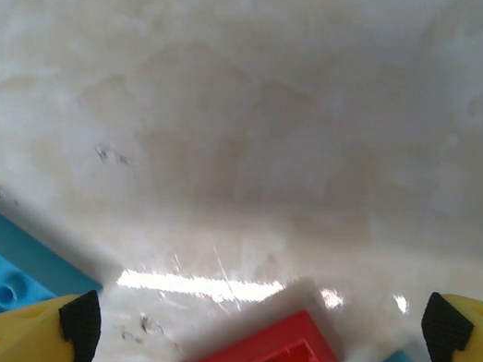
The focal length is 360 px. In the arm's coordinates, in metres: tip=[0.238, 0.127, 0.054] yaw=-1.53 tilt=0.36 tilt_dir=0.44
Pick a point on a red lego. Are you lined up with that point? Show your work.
Red lego: pixel (287, 358)
Spot straight below the gripper: (277, 252)
Gap right in the picture ≈ 0.005 m
Gap up in the picture ≈ -0.033 m
Picture right, in the arm's axes = (cos(yaw), sin(yaw)) = (cos(-1.53), sin(-1.53)) = (0.041, -0.999)
Picture up, in the arm's axes = (-sin(yaw), cos(yaw)) = (0.999, 0.041)
Move = gap right × picture right + gap up × picture up = 0.005 × (0.041, -0.999) + (-0.033) × (0.999, 0.041) = (-0.033, -0.006) m
Target = tip + move = (0.238, 0.127) + (-0.033, -0.006) = (0.205, 0.121) m
Length of the move = √((-0.033)² + (-0.006)²) = 0.034 m
Lined up (within 0.02 m)? 0.034 ≥ 0.02, so no
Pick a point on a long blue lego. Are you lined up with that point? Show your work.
Long blue lego: pixel (10, 272)
Spot straight below the gripper: (277, 252)
Gap right in the picture ≈ -0.098 m
Gap up in the picture ≈ -0.005 m
Picture right, in the arm's axes = (cos(yaw), sin(yaw)) = (cos(-1.53), sin(-1.53)) = (0.041, -0.999)
Picture up, in the arm's axes = (-sin(yaw), cos(yaw)) = (0.999, 0.041)
Move = gap right × picture right + gap up × picture up = -0.098 × (0.041, -0.999) + (-0.005) × (0.999, 0.041) = (-0.009, 0.098) m
Target = tip + move = (0.238, 0.127) + (-0.009, 0.098) = (0.229, 0.225) m
Length of the move = √((-0.009)² + 0.098²) = 0.098 m
Lined up (within 0.02 m)? 0.098 ≥ 0.02, so no
